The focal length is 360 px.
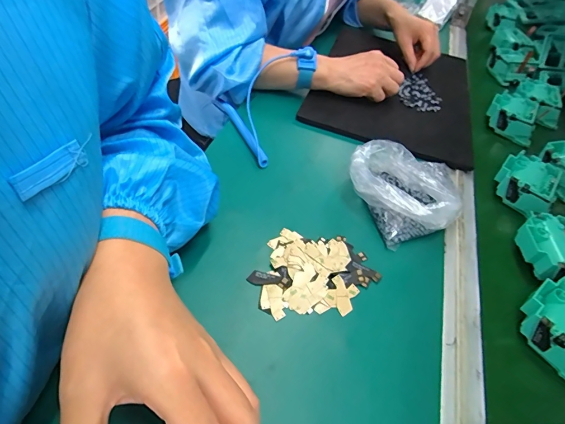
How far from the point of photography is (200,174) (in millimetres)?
305

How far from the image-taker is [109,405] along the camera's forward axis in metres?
0.190

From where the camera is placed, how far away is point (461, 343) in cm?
33.5

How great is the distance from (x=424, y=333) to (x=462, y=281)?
0.080m

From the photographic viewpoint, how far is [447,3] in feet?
2.748

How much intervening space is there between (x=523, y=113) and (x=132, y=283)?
633 millimetres

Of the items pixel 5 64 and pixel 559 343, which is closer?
pixel 5 64

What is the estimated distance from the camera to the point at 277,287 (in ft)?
1.109

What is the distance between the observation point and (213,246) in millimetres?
362

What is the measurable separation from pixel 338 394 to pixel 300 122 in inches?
14.05

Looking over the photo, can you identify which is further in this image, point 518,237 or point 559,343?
point 518,237

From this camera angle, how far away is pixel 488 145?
610 millimetres

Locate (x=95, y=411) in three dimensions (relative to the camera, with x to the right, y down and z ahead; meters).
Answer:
(-0.095, 0.102, 0.186)

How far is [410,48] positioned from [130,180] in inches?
22.45

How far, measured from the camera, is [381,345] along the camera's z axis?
0.321m

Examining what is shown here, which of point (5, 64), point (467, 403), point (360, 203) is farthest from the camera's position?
point (360, 203)

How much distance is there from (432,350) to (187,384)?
23.1 cm

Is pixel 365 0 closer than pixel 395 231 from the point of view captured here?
No

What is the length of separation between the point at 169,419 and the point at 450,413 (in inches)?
9.02

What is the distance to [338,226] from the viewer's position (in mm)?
402

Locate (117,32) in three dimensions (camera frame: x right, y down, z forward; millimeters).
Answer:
(-107, -117, 237)

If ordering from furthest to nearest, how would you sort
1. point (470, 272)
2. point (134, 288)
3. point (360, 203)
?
point (360, 203), point (470, 272), point (134, 288)

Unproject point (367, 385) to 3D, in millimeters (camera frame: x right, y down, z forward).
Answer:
(70, 142, 298)
